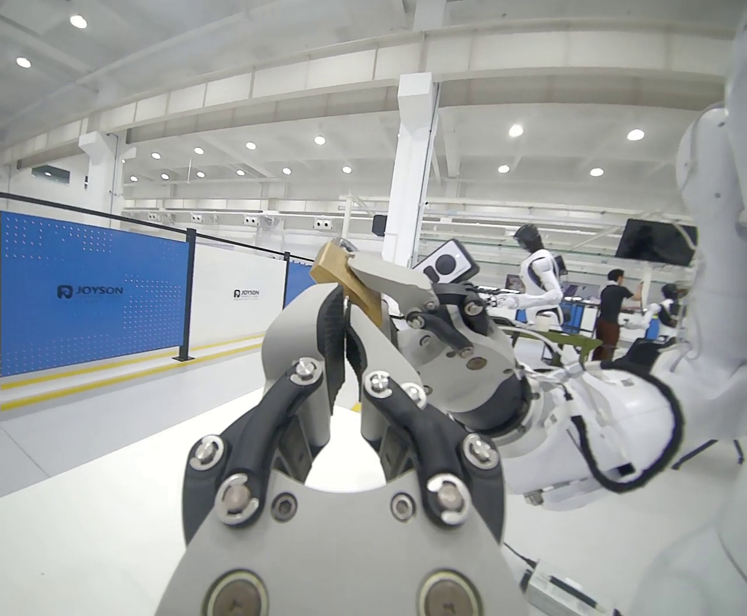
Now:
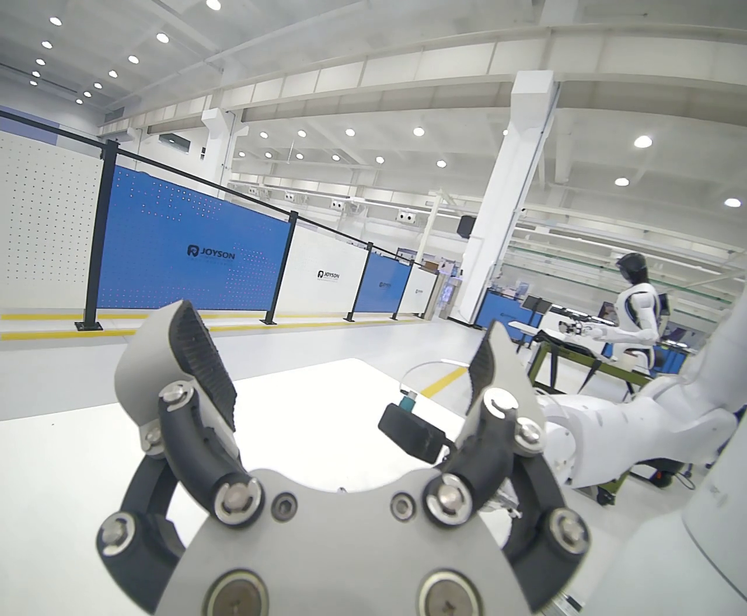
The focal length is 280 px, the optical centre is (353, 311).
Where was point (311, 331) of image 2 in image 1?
[238, 358]
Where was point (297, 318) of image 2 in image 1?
[218, 347]
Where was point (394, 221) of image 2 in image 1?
[312, 230]
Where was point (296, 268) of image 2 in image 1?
[207, 292]
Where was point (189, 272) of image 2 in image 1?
[68, 318]
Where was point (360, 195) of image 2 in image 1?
[273, 208]
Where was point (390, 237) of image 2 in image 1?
[310, 246]
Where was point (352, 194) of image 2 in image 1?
[264, 208]
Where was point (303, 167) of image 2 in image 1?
[206, 186]
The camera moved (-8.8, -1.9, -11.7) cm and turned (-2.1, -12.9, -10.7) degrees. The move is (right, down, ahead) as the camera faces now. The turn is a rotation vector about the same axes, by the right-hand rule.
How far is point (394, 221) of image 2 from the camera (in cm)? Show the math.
Match in image 1: (312, 230)
Lens distortion: small
Without the rotation = (312, 230) rotated by (2.1, 12.9, 10.7) degrees = (392, 219)
Parallax in x = 392 - 394 = -2 px, too small to triangulate
Estimated depth ≈ 670.3 cm
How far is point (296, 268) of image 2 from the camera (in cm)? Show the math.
Match in image 1: (207, 292)
Lens distortion: small
Without the rotation = (207, 292) rotated by (2.1, 12.9, 10.7) degrees = (285, 265)
Parallax in x = 285 - 296 = -11 px
Pixels from centre = 285 - 353 = -68 px
Depth = (focal length × move right - pixels from centre × move ahead) / parallax = (280 × (-8.8) - (-68) × (-11.7)) / (-11) = (-2464 - 795.6) / (-11) = -3259.6 / (-11) = 296.3 cm
